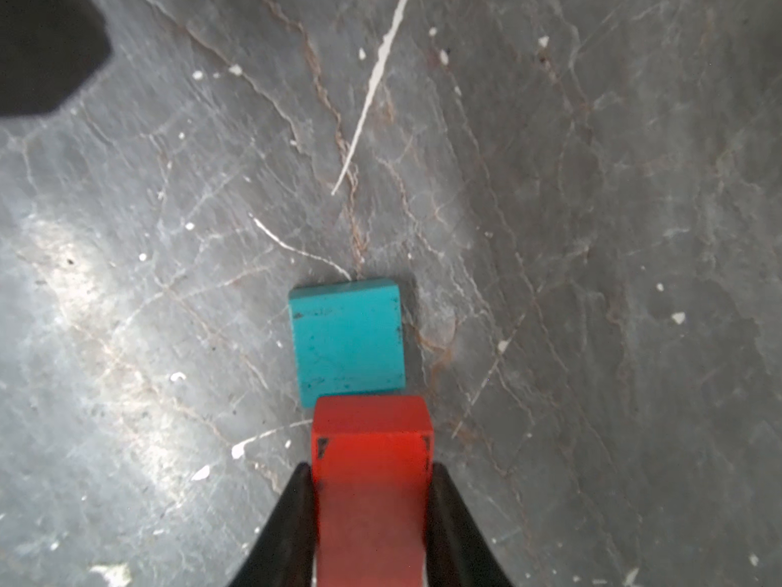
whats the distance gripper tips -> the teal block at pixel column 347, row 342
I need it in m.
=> 0.037 metres
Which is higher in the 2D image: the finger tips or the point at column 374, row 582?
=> The finger tips
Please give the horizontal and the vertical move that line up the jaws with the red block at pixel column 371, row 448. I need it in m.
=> Left: 0.002 metres / up: 0.019 metres
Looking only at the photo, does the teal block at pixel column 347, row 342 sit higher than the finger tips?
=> Yes
